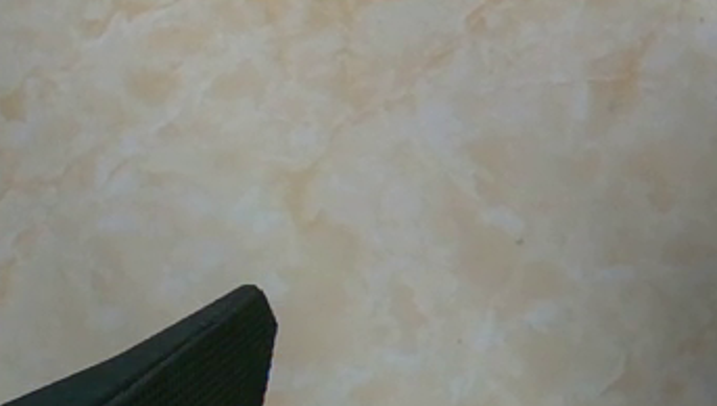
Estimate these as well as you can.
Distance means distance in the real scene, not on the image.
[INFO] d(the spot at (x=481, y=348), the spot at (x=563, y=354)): 0.043 m.
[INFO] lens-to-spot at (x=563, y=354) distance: 0.469 m.
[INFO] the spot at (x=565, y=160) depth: 0.507 m.
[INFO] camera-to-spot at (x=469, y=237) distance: 0.495 m.
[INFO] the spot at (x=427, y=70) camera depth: 0.532 m.
